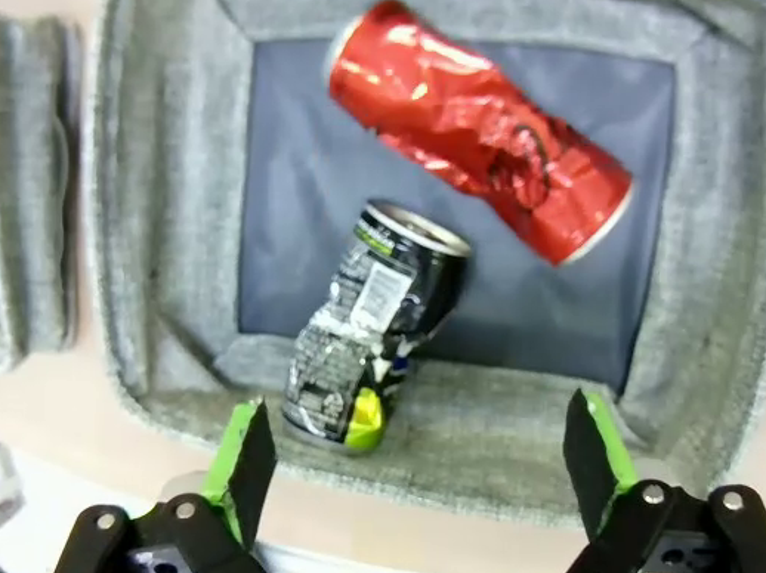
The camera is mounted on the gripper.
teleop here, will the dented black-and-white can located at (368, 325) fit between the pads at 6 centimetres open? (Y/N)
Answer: Y
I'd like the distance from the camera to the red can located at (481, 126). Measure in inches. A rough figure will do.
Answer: approximately 8 inches
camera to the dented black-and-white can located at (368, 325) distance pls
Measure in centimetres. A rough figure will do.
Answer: approximately 23 centimetres
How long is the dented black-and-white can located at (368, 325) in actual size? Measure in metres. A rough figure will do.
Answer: approximately 0.11 metres
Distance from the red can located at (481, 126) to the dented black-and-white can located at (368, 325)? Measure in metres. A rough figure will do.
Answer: approximately 0.09 metres
